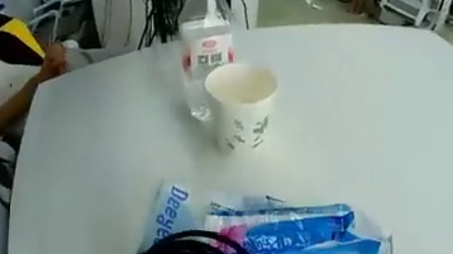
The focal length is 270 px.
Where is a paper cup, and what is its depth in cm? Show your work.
Location: (242, 90)
Opposite edges: (241, 63), (241, 149)
Apparent size = 149 − 63 = 86 px
True size ≈ 9.0 cm
Depth = focal length × true size / apparent size = 270 × 9.0 / 86 = 28.3 cm
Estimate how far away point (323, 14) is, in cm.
282.6
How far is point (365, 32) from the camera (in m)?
0.585
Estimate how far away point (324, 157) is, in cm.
29.8
